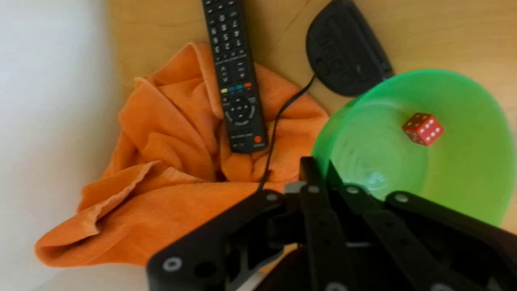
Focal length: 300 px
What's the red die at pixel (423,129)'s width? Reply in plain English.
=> For the red die at pixel (423,129), the width is 2.1 cm.
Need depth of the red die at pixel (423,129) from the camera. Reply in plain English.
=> The estimated depth of the red die at pixel (423,129) from the camera is 19.4 cm.
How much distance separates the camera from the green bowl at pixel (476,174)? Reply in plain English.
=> Looking through the camera, the green bowl at pixel (476,174) is about 18.4 cm away.
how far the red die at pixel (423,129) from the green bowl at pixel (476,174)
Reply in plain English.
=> The estimated distance from the green bowl at pixel (476,174) to the red die at pixel (423,129) is 4.1 cm.
